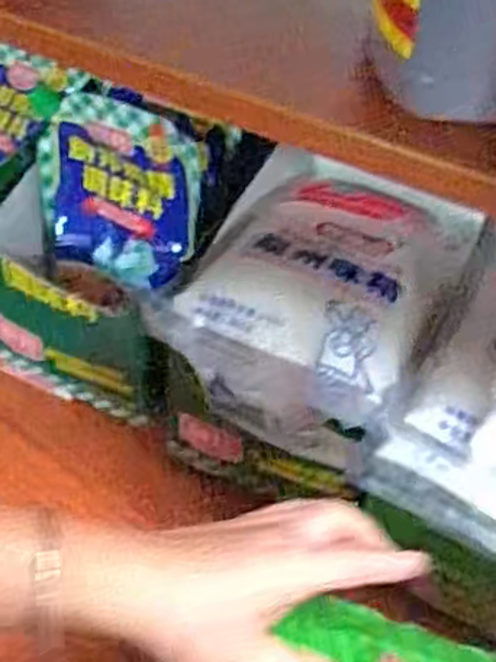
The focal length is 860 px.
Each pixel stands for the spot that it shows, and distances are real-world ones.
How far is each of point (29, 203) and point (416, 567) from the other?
1.210ft

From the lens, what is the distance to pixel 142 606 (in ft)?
1.192

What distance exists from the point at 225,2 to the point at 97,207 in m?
0.173

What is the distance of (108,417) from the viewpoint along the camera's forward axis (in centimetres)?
63.4

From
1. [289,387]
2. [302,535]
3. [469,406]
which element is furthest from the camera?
[289,387]

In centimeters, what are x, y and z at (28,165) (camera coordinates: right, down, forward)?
(-16.0, -12.1, 61.6)

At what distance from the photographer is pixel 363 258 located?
21.34 inches

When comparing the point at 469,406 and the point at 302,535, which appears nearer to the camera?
the point at 302,535

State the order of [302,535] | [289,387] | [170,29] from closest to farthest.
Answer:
[302,535] → [289,387] → [170,29]

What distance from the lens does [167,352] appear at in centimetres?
53.6

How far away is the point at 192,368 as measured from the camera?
0.532 meters

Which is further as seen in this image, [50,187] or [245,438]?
[50,187]

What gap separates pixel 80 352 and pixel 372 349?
214mm

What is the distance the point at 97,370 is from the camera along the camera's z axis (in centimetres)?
60.3

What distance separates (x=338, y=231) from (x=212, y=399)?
136mm

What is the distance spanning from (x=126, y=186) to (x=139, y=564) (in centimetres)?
30.3

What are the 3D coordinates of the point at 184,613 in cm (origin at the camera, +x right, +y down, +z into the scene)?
(-2.5, 11.0, 36.7)

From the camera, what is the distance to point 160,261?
59.8 cm

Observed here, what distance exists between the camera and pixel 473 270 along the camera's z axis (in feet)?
1.741

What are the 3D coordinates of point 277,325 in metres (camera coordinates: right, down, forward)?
(0.017, -0.005, 0.502)

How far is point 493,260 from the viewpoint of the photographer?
1.741 feet

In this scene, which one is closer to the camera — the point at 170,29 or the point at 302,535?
the point at 302,535

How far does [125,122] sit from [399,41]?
0.686ft
